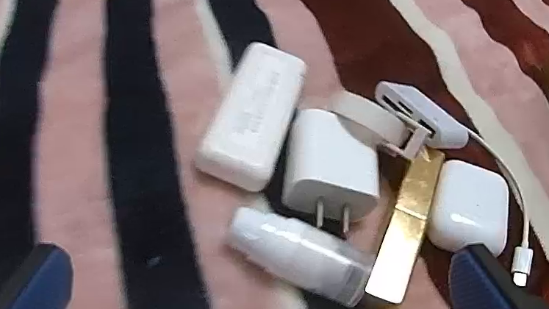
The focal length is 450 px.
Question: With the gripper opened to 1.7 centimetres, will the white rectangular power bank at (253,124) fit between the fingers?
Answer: Nope

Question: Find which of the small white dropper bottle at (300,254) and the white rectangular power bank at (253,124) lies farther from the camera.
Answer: white rectangular power bank

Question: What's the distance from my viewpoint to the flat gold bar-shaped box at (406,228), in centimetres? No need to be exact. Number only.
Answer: 19

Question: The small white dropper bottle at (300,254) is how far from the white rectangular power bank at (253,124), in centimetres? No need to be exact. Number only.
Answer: 7

